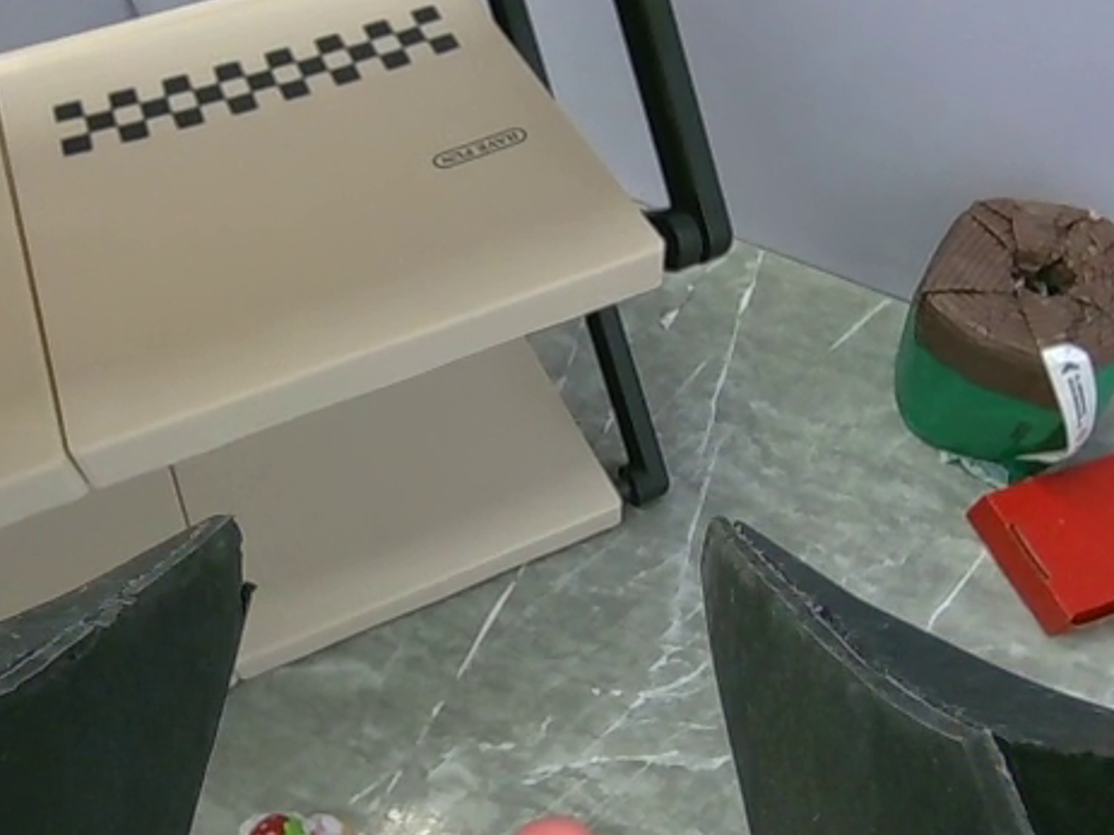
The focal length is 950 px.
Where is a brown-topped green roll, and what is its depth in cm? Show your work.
Location: (1028, 277)
Endpoints: (982, 457), (1066, 206)
Span in the image = √((1066 - 982)² + (457 - 206)²) = 265 px
True span ≈ 15.0 cm
Distance = focal length × true span / span in the image = 950 × 15.0 / 265 = 53.8 cm
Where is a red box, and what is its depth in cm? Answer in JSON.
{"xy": [1098, 537], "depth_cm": 51.8}
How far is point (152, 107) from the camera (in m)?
0.42
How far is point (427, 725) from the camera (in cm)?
49.5
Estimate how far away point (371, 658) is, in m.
0.52
